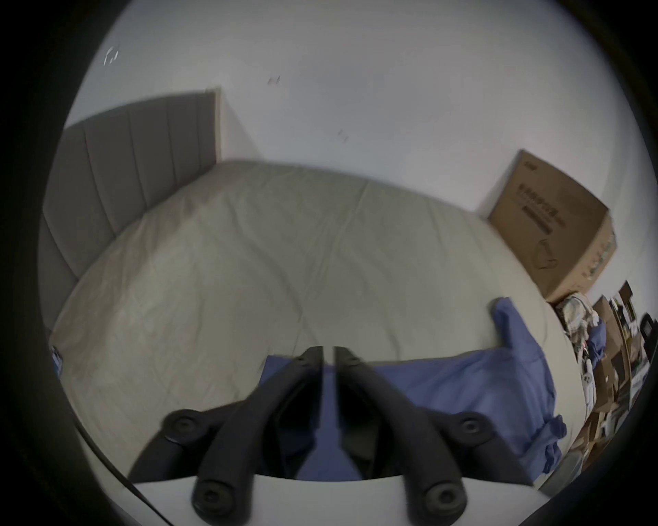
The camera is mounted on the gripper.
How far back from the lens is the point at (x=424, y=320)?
12.3 inches.
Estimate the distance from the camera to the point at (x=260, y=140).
28.9 inches.
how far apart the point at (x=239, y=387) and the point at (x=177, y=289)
7.8 inches.
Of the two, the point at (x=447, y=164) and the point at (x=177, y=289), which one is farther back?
The point at (x=447, y=164).
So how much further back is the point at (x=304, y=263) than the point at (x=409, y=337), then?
3.0 inches.
